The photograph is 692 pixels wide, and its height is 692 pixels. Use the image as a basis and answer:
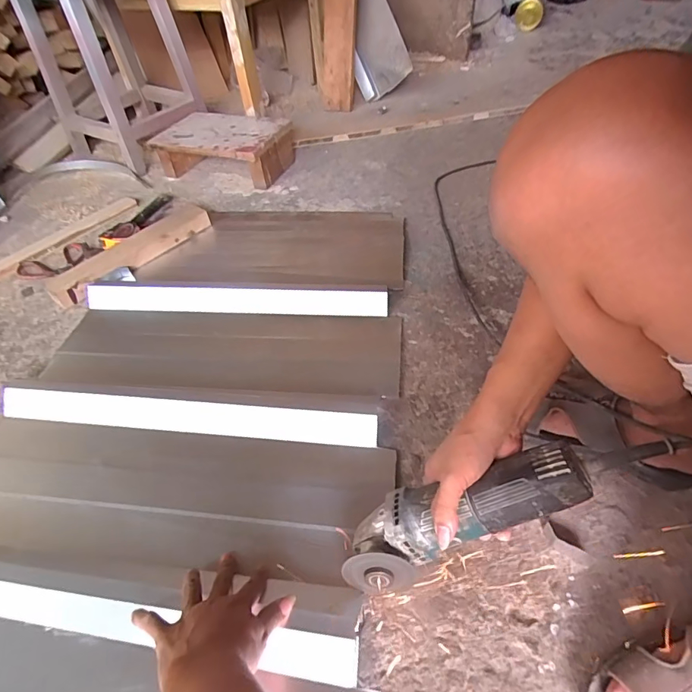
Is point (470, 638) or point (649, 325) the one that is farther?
point (470, 638)

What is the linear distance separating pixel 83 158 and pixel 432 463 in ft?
5.003

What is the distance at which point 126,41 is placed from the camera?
1527mm

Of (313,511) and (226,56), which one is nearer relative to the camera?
(313,511)

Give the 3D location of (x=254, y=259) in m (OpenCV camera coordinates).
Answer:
(-0.198, -0.188, 0.943)

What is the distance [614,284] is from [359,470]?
1.329ft

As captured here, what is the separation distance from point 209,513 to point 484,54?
6.475ft

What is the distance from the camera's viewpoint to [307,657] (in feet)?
1.400

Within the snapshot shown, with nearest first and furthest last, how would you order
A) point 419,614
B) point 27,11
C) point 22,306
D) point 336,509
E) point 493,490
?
point 493,490 → point 419,614 → point 336,509 → point 22,306 → point 27,11

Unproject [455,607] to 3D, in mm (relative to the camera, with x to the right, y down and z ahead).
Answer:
(116, 276, 462)

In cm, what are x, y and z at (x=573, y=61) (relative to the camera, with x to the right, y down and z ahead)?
(87.1, -109.2, 167.2)

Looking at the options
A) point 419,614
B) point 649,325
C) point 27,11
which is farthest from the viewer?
point 27,11

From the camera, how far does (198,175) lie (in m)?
1.259

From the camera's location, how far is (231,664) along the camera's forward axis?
294 millimetres

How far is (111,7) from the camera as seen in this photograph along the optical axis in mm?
1385

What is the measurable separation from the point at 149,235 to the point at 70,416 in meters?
0.458

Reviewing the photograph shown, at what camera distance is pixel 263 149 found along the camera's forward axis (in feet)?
3.609

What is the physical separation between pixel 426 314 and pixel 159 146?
893 mm

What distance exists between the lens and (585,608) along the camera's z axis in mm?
458

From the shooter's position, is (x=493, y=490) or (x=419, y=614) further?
(x=419, y=614)

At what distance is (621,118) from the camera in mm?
206

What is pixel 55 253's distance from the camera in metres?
1.007

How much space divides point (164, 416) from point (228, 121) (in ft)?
3.124
